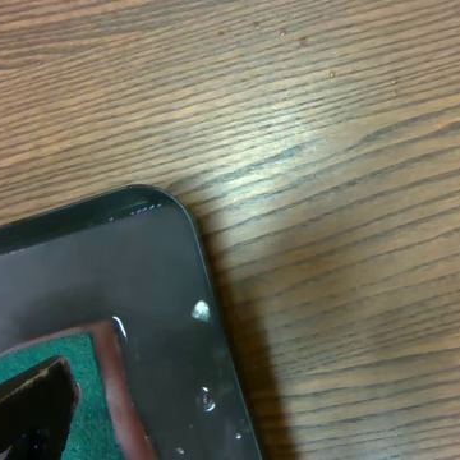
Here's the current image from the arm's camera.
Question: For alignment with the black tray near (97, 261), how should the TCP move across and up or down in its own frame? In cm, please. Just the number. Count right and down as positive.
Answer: (-9.3, 3.6)

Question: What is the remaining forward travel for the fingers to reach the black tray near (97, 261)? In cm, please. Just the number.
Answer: 12.1

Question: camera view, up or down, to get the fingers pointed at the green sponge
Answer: down

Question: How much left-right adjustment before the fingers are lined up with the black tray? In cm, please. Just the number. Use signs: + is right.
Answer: -9.3

